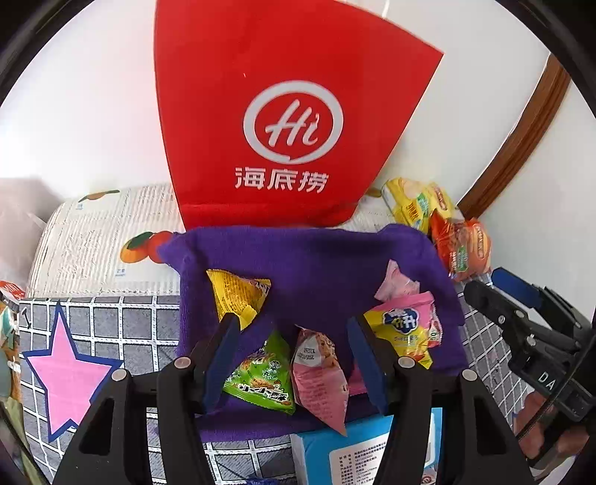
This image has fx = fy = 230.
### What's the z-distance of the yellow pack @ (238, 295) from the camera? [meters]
0.188 meters

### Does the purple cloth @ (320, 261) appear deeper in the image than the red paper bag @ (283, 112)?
yes

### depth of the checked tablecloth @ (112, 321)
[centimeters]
18.6 centimeters

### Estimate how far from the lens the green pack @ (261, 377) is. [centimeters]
16.3 centimeters

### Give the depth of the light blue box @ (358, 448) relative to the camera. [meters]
0.133 meters

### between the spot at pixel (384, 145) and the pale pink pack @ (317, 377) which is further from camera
the spot at pixel (384, 145)

